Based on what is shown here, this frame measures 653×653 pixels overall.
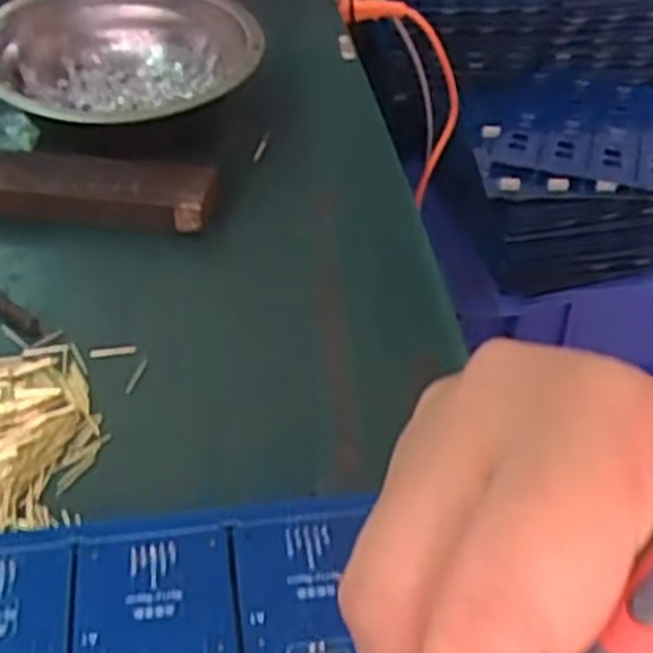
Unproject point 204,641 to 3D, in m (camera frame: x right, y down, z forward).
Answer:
(-0.029, 0.075, 0.213)

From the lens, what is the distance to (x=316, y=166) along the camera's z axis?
41.0cm

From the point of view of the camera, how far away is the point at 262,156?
0.41m

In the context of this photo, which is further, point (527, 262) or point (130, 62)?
point (527, 262)

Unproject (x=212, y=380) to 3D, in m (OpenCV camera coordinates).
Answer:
(-0.039, 0.019, 0.302)

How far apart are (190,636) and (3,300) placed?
0.527 feet

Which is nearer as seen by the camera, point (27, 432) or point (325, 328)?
point (27, 432)

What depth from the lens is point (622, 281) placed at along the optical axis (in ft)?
2.71

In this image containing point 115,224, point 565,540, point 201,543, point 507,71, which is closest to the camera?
point 565,540

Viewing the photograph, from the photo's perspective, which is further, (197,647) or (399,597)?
(197,647)

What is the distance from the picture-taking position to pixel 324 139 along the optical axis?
1.398 feet

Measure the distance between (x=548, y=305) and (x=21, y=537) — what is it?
0.66 meters

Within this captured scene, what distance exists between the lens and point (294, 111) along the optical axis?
44.2 centimetres

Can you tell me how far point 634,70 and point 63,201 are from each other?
0.78 meters

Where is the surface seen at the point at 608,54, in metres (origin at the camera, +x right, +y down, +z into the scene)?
(0.299, -0.289, 0.934)

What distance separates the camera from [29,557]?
0.745 feet

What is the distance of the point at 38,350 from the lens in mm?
306

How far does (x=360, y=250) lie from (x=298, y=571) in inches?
6.39

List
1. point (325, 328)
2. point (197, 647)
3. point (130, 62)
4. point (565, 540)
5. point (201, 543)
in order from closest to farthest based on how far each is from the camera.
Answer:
point (565, 540)
point (197, 647)
point (201, 543)
point (325, 328)
point (130, 62)

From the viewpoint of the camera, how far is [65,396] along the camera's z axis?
11.41 inches

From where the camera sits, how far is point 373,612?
14.4 cm

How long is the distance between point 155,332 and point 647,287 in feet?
2.09

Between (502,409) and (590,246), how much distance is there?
69.3 cm
